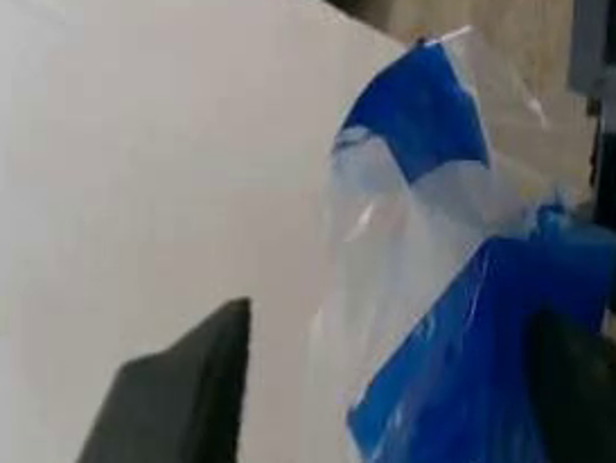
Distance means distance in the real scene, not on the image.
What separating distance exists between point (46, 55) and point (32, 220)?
3.79 inches

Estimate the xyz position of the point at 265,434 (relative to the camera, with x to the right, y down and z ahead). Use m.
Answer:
(-0.029, 0.104, 0.487)

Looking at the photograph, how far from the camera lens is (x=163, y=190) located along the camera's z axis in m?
0.52

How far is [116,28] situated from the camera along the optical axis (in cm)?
54.9

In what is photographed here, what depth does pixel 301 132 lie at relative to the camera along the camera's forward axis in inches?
23.77

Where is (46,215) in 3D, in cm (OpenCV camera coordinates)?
(-16.4, -0.6, 46.8)

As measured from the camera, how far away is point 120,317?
468mm

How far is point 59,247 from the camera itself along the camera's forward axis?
46.5 centimetres

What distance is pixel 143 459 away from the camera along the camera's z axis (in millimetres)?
97

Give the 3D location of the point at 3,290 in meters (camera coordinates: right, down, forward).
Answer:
(-0.180, 0.027, 0.438)

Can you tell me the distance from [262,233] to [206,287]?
61 millimetres

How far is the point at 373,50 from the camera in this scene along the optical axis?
0.68 m

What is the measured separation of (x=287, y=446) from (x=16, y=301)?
186 mm

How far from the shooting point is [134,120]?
1.732 ft

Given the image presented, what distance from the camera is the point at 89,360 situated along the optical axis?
44.8cm
